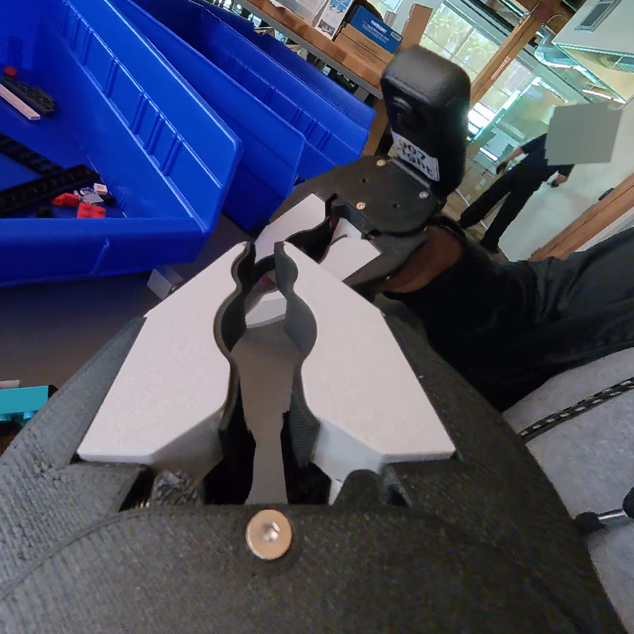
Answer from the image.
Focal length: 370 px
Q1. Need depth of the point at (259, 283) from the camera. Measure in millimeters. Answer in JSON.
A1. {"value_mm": 281}

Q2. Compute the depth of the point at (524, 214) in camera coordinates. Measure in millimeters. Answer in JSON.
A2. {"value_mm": 4607}

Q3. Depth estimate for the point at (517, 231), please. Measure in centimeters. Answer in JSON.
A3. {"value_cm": 464.5}

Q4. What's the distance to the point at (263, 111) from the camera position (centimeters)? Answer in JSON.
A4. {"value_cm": 26.8}

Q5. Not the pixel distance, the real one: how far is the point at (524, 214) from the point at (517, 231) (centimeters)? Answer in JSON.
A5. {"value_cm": 21.1}

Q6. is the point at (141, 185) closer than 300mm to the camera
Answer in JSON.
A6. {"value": true}

